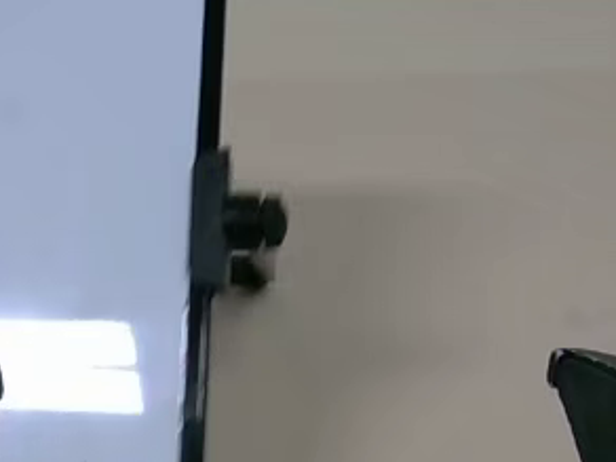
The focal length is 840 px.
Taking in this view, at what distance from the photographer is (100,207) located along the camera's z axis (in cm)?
19.7

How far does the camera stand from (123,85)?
0.686ft

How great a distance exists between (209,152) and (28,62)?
5.5 centimetres

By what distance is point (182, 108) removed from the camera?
20.7 cm

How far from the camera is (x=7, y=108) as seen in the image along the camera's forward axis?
0.207 m

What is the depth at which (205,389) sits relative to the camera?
7.21 inches

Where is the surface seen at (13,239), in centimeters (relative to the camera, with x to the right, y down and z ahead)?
(-7.1, 0.2, 19.4)

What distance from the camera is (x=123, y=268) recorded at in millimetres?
192

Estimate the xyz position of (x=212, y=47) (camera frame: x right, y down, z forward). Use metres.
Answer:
(-0.024, -0.046, 0.213)

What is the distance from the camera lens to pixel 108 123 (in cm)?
20.5

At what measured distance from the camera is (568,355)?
4.23 inches

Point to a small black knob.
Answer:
(254,220)

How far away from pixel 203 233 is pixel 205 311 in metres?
0.018
